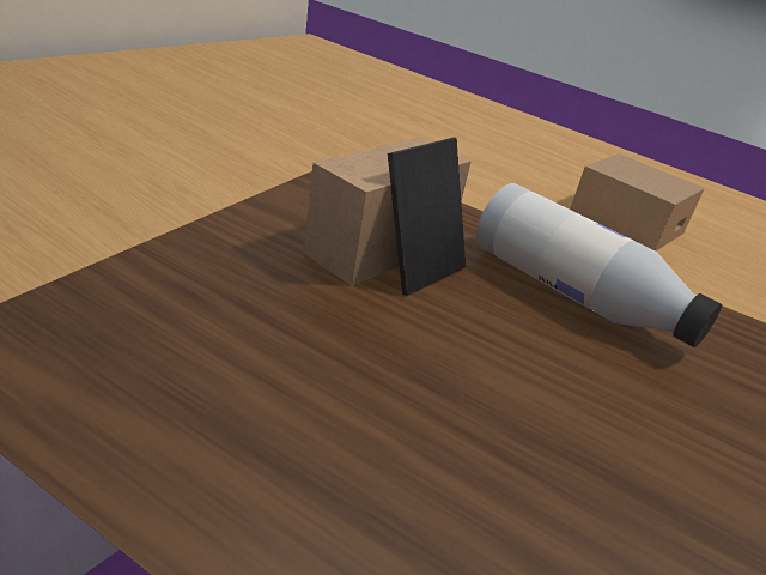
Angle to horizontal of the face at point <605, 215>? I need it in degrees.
90

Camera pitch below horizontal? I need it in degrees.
33

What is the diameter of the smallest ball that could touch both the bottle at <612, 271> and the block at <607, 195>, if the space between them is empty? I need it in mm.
91

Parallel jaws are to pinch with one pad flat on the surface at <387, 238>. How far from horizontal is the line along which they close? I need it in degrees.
0

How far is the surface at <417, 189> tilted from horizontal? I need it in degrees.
69

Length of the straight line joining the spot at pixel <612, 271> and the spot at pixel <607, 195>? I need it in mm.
157

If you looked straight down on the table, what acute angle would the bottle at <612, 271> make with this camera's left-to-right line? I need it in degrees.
45

